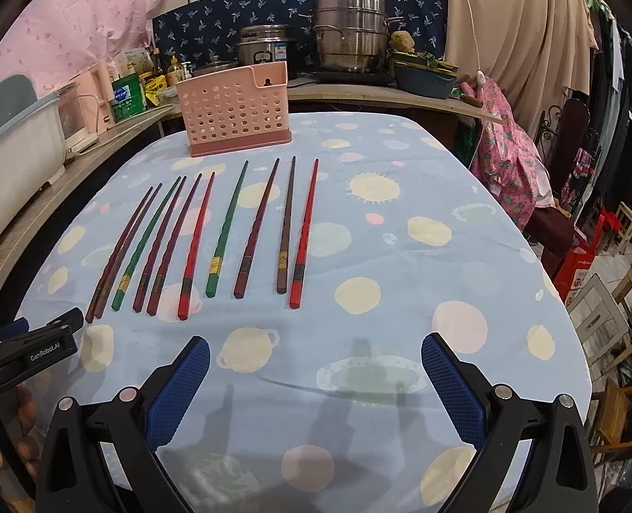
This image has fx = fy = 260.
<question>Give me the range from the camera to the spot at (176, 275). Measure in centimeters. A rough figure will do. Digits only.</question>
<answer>21</answer>
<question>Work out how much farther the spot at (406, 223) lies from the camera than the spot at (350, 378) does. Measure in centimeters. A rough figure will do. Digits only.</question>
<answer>10</answer>
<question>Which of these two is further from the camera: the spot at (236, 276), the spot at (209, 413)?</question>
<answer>spot at (236, 276)</answer>
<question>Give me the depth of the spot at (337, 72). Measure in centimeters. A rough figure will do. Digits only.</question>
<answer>75</answer>
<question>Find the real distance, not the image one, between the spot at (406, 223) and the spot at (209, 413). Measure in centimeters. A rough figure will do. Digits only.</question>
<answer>24</answer>
